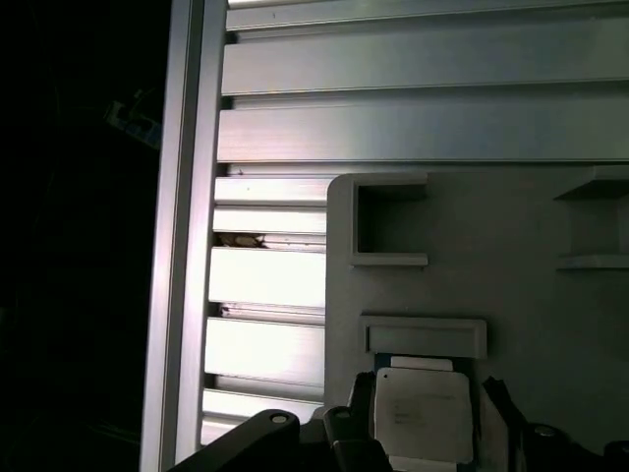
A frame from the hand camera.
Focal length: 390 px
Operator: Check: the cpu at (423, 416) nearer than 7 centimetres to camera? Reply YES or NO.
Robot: NO
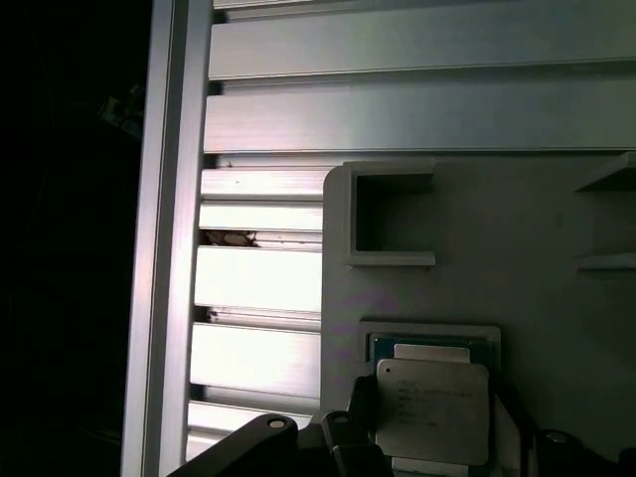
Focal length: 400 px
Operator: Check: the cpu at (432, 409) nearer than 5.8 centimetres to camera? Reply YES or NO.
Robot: NO
